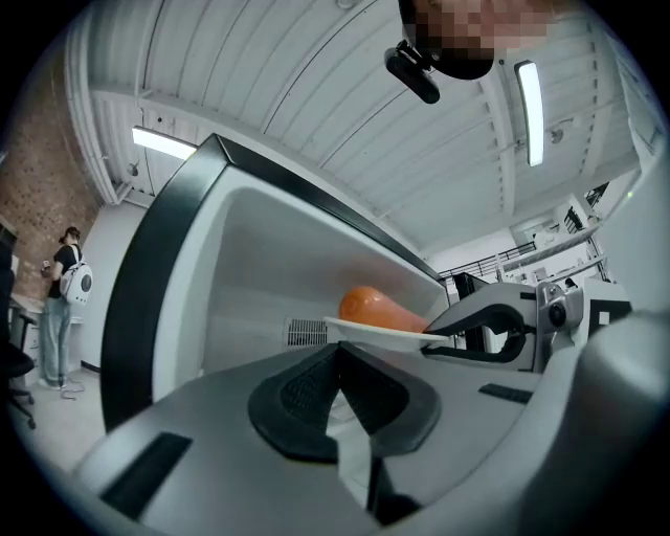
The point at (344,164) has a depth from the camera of 1646 mm.
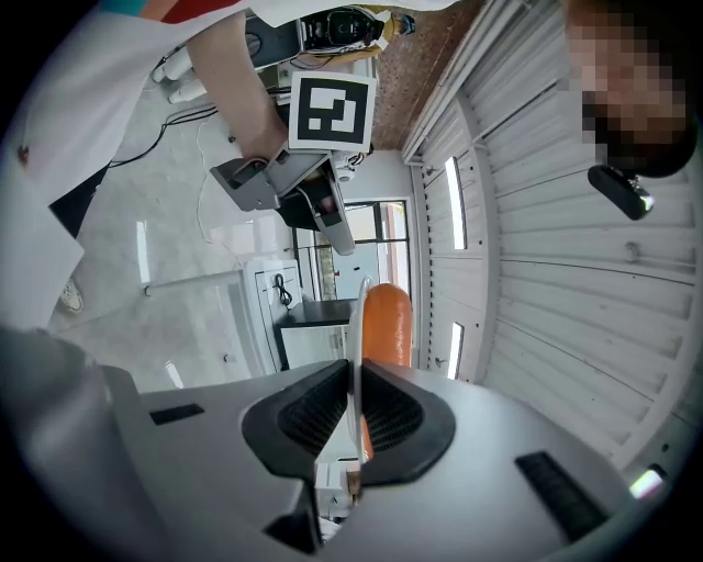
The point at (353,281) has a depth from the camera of 3370 mm.
